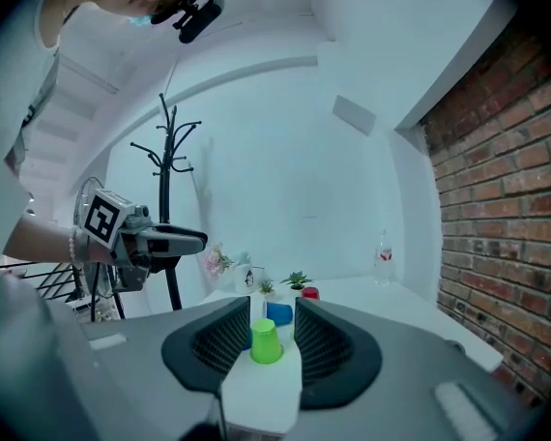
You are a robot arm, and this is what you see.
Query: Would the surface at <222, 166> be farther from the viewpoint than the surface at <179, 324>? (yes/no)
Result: Yes
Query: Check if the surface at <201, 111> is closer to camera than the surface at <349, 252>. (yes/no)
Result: No
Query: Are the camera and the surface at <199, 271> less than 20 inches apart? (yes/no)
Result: No
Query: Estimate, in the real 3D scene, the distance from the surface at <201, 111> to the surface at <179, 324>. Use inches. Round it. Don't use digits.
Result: Forty-eight inches
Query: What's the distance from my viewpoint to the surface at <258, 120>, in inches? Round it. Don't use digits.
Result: Twenty-nine inches
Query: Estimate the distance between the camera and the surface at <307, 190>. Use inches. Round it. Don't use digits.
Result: Twenty-seven inches
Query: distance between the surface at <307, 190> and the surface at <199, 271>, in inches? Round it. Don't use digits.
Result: Twenty-nine inches
